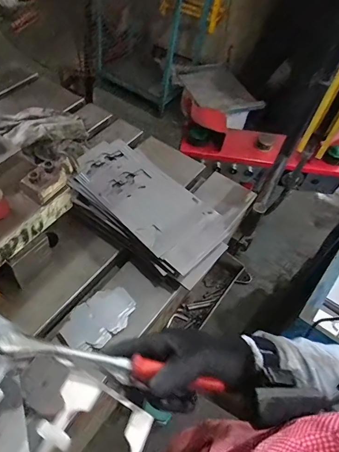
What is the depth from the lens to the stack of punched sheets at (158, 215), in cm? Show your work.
Edges: (85, 152), (214, 261)
Actual size across the view ~ 31.5 cm
Size in pixels = sqrt((214 - 85)**2 + (261 - 152)**2) = 169 px
Focal length ~ 350 px
Distance = focal length * actual size / size in pixels = 350 * 31.5 / 169 = 65.2 cm
